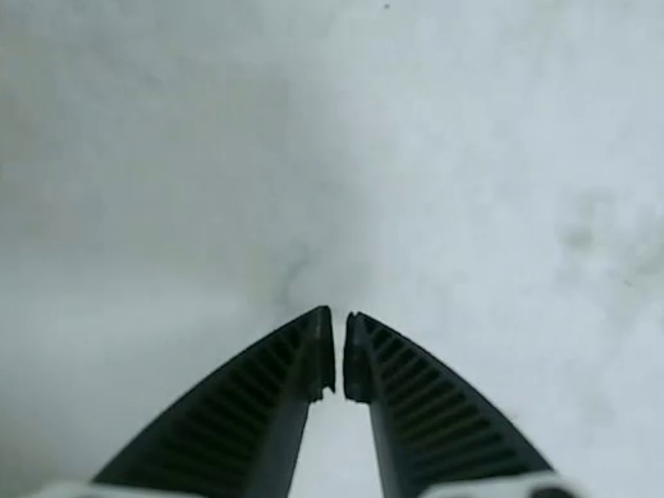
**Question:** Looking at this photo, is the spot at (14, 97) farther from the camera than the spot at (152, 442)?
[A] Yes
[B] No
**Answer:** [A]

**Question:** Estimate how far from the lens the spot at (609, 415) is.
[A] 13 centimetres
[B] 22 centimetres
**Answer:** [A]

**Question:** How far away from the viewer does the spot at (471, 274) sit?
[A] 26 centimetres
[B] 12 centimetres
**Answer:** [B]

**Question:** Which of the two, the spot at (303, 487) or the spot at (470, 97), is further from the camera?
[A] the spot at (470, 97)
[B] the spot at (303, 487)
**Answer:** [B]

**Question:** Can you tell how far the spot at (467, 187) is from the camera?
[A] 21 centimetres
[B] 12 centimetres
**Answer:** [B]

**Question:** Length of the straight line joining the spot at (152, 442) and the spot at (471, 274)?
[A] 7 centimetres
[B] 18 centimetres
[C] 11 centimetres
**Answer:** [A]

